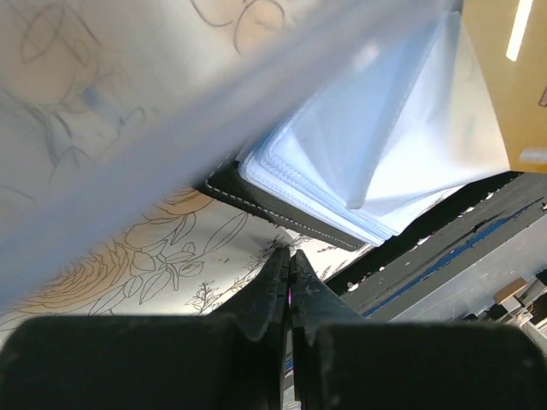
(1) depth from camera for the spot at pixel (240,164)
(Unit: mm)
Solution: 99 millimeters.
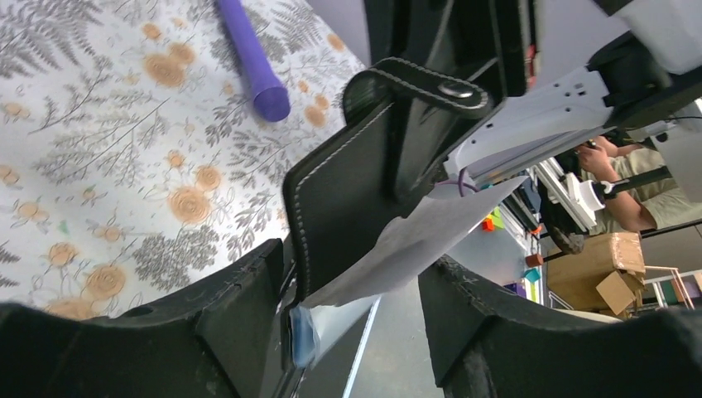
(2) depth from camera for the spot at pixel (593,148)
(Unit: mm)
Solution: 1431 millimeters.
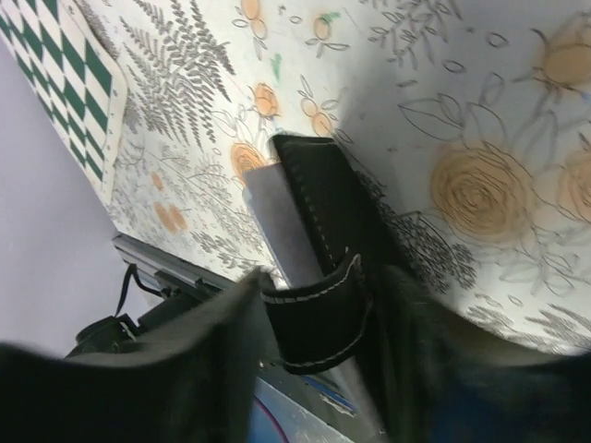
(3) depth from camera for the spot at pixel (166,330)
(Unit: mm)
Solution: 89 millimeters.
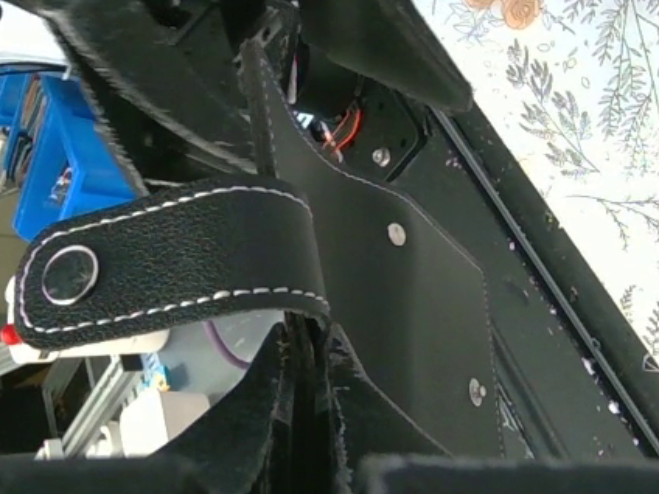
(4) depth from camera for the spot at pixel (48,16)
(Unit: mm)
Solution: 163 millimeters.
